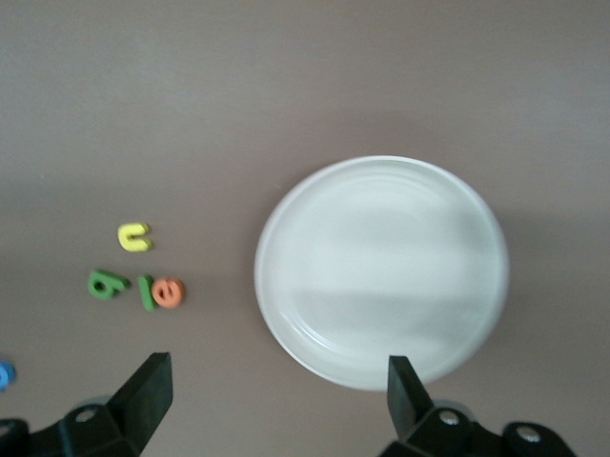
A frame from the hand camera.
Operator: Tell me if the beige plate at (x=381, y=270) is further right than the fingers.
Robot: yes
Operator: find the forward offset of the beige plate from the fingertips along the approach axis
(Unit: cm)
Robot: 15.2 centimetres
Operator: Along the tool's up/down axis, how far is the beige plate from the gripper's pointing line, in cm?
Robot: 0.7 centimetres up
